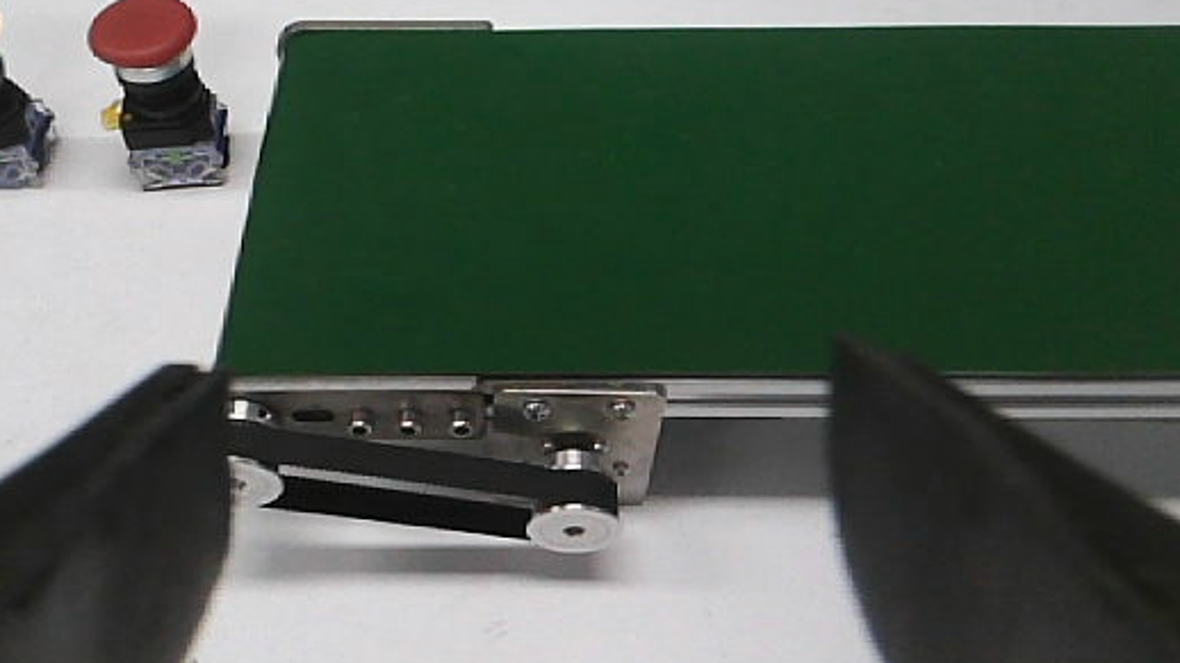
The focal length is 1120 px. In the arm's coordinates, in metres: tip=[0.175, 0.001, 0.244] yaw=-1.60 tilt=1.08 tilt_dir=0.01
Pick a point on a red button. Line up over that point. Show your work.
Red button: at (140, 33)
Where the gripper would land: below the image
Error right in the image ≈ -0.148 m
Error up in the image ≈ 0.256 m
Image right, in the arm's axes = (cos(yaw), sin(yaw)) = (cos(-1.60), sin(-1.60)) = (-0.029, -1.000)
Image up, in the arm's axes = (-sin(yaw), cos(yaw)) = (1.000, -0.029)
Move = error right × image right + error up × image up = -0.148 × (-0.029, -1.000) + 0.256 × (1.000, -0.029) = (0.260, 0.141) m
Goal = tip + move = (0.175, 0.001) + (0.260, 0.141) = (0.435, 0.142) m
Distance to move = √(0.260² + 0.141²) = 0.296 m
Already lined up (within 0.02 m)? 0.296 ≥ 0.02, so no
